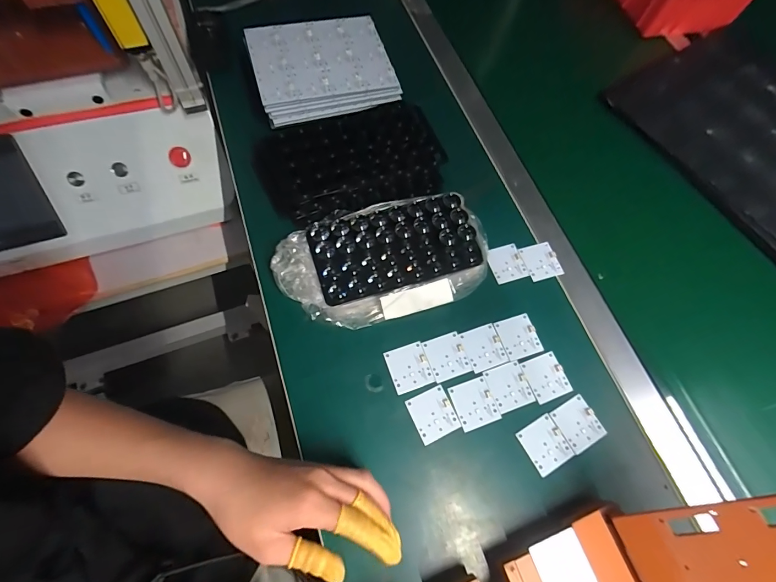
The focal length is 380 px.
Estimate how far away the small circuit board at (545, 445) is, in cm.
39.2
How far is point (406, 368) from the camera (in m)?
0.409
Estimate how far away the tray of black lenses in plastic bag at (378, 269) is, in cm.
44.4
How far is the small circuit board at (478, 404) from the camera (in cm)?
40.2
